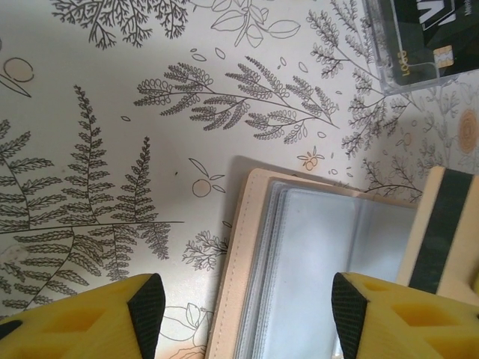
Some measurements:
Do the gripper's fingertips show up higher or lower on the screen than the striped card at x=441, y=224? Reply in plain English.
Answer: In the 2D image, the gripper's fingertips appear lower than the striped card at x=441, y=224.
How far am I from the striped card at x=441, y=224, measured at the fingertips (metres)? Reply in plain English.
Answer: The striped card at x=441, y=224 lies roughly 0.107 metres from the fingertips.
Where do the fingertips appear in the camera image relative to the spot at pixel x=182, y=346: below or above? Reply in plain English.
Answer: In the camera image, the fingertips are above the spot at pixel x=182, y=346.
